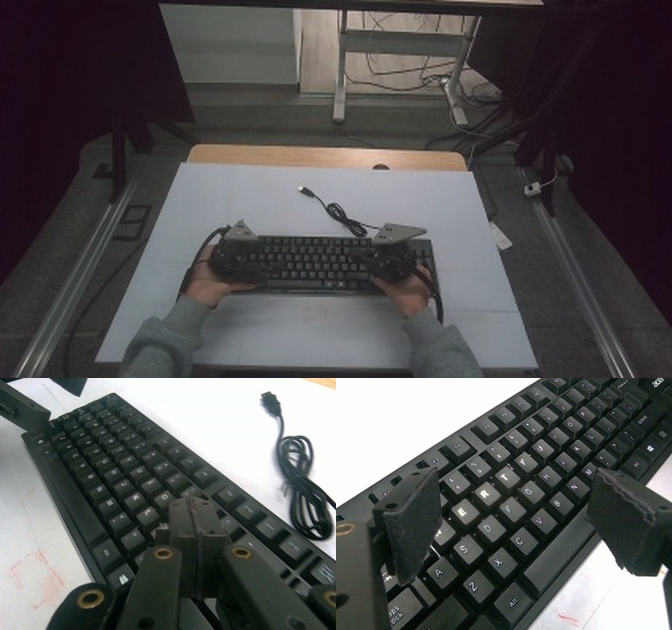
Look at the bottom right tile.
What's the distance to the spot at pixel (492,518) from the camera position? About 5.6 in.
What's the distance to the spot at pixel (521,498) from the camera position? About 6.0 in.
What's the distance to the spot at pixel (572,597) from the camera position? About 5.8 in.
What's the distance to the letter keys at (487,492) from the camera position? About 5.8 in.
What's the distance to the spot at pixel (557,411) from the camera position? About 7.5 in.
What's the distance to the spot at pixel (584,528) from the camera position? About 6.0 in.
